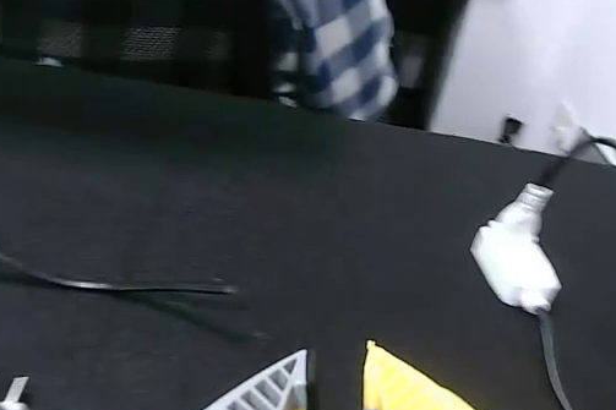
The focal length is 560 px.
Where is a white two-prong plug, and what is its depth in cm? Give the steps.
Pixel: (517, 268)
Edge pixels: (473, 253), (540, 247)
Size in the image = √((540 - 473)² + (253 - 247)²) = 67 px
True size ≈ 3.8 cm
Depth = focal length · true size / size in the image = 560 · 3.8 / 67 = 31.8 cm
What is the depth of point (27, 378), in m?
0.223
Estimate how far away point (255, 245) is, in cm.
30.5
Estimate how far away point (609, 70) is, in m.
1.280
